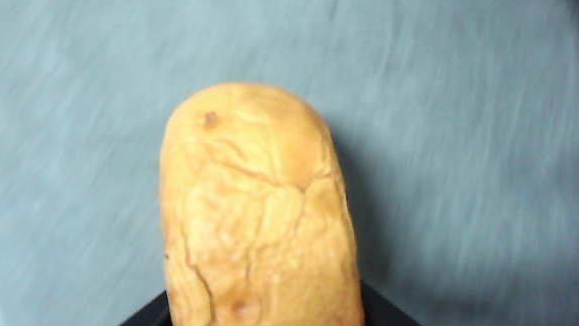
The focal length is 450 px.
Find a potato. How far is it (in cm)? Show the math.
Position in the image: (261, 272)
Edge pixels: (165, 269), (355, 246)
Size in pixels = √((355 − 165)² + (269 − 246)²) = 191 px
True size ≈ 4.3 cm
Depth = focal length × true size / size in pixels = 450 × 4.3 / 191 = 10.1 cm
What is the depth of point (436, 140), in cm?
15.0
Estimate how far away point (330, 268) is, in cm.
9.9
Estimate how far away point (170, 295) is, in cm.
10.0
